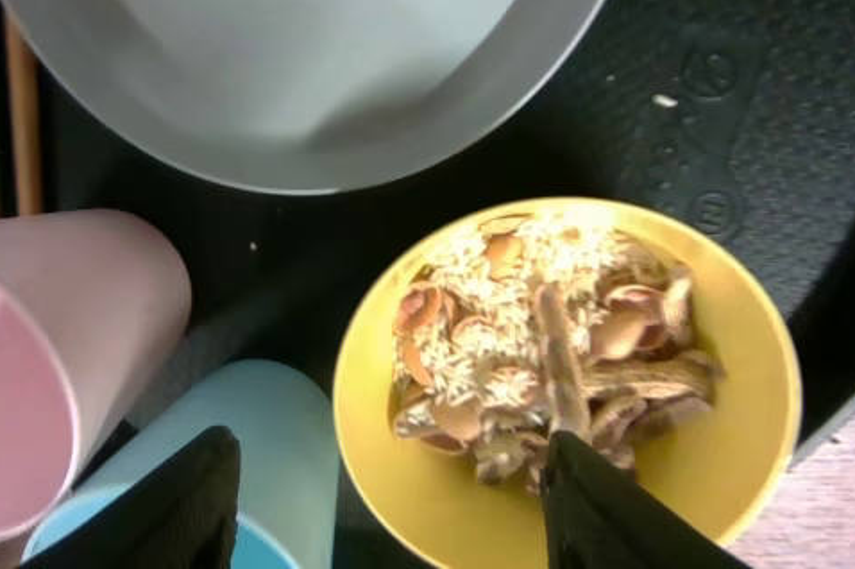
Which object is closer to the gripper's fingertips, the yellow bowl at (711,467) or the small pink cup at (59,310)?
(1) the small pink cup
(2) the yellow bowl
(1)
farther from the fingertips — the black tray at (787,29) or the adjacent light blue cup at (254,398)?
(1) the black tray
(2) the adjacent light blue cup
(1)
